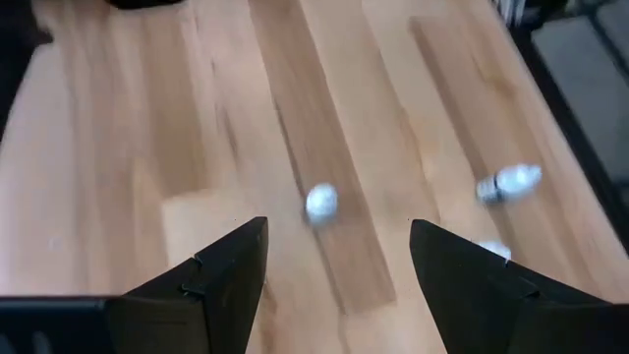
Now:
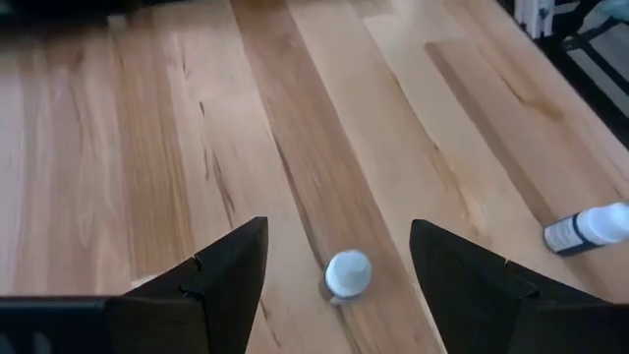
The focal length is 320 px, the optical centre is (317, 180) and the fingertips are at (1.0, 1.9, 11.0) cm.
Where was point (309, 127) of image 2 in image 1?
[302, 90]
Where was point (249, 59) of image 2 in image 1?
[254, 24]
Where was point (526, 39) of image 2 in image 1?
[498, 21]
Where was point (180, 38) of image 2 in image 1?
[194, 1]
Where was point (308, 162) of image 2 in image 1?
[299, 120]
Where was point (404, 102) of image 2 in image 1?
[384, 73]
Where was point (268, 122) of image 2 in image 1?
[269, 83]
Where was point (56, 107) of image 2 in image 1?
[89, 55]
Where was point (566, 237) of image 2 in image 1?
[489, 191]
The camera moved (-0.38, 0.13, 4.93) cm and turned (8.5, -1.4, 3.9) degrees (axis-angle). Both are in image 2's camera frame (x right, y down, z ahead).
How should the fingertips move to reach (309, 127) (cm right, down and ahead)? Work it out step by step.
Match in image 1: (302, 90)
Lens distortion: small, but the parallax is too slight for a reliable depth
Depth by eye ≈ 20.2 cm
Right of the camera = (x - centre x) × depth / focal length = (309 - 317) × 20.2 / 320 = -0.5 cm
Down from the camera = (y - centre y) × depth / focal length = (127 - 180) × 20.2 / 320 = -3.3 cm
Offset = (right, down, depth) - fingertips = (-0.5, -3.3, 20.2) - (1.0, 1.9, 11.0) = (-1.5, -5.2, 9.2) cm
If I closed now, would that point be between the fingertips? no
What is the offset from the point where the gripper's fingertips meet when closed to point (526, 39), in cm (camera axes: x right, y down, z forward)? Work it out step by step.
Match in image 1: (498, 21)
Lens distortion: small
Corrected for the turn = (498, 21) rotated by (-8.5, 1.4, -3.9) degrees = (488, 64)
Disparity in x = 488 - 526 = -38 px
Pixels from centre = 488 - 317 = 171 px
Depth = (focal length × move right - pixels from centre × move ahead) / disparity = (320 × (-0.38) - 171 × 4.93) / (-38) = (-121.6 - 843.03) / (-38) = -964.63 / (-38) = 25.4 cm
Right of the camera ≈ 16.9 cm
Down from the camera ≈ -11.3 cm
Offset = (right, down, depth) - fingertips = (16.9, -11.3, 25.4) - (1.0, 1.9, 11.0) = (15.9, -13.2, 14.4) cm
If I closed now, would that point be between the fingertips? no
